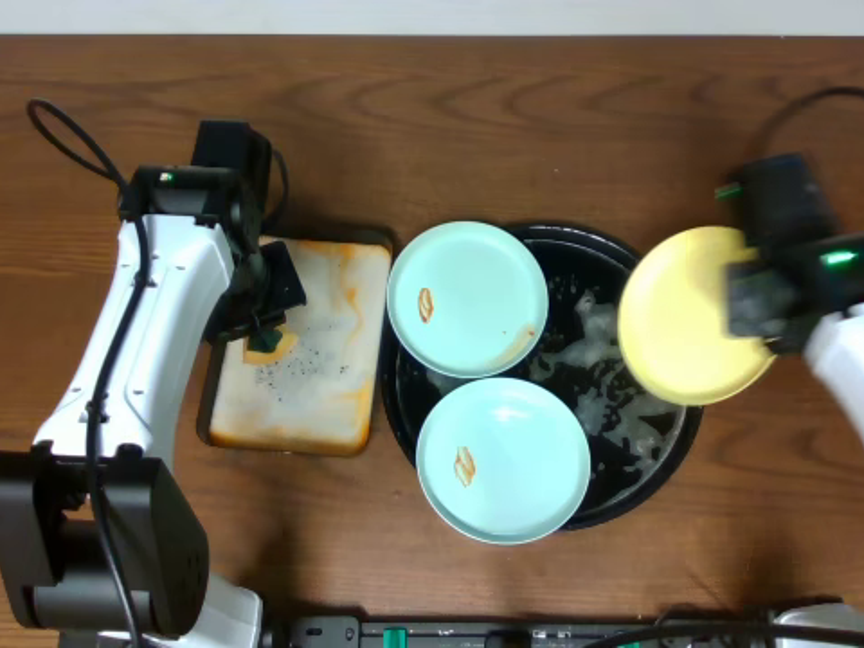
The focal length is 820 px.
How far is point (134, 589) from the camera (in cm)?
44.3
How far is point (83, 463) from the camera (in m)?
0.44
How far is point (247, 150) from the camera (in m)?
0.66
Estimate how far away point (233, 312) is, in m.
0.71
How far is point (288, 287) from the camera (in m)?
0.74
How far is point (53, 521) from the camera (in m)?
0.48
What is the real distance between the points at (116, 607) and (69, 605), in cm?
2.6
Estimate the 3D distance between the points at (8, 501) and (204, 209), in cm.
21.8
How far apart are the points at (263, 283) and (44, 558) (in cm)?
30.9
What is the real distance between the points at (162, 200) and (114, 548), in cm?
23.4
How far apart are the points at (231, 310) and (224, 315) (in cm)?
2.4
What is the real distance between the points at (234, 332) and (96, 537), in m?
0.29
